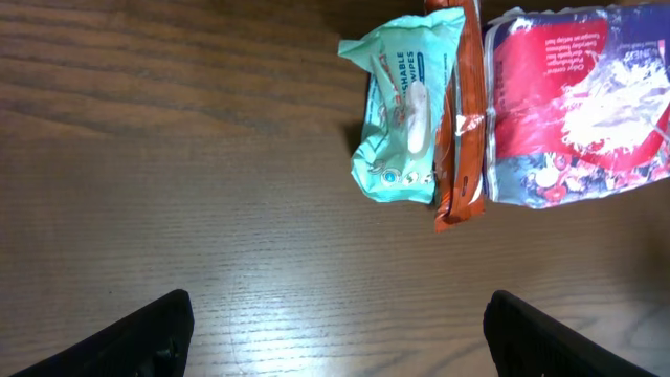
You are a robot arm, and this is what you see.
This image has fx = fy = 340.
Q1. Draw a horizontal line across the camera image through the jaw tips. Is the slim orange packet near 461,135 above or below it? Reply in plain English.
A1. In the camera image, the slim orange packet near 461,135 is above the jaw tips.

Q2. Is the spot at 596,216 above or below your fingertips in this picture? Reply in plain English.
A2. In the picture, the spot at 596,216 is above the fingertips.

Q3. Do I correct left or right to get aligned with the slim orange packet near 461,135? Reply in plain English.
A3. Pretty sure it's right.

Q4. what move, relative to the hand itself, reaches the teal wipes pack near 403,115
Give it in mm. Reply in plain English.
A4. Looks like 39 mm to the right, 23 mm up and 127 mm forward.

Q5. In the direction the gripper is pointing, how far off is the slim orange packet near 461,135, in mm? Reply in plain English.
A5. 146 mm along the approach axis.

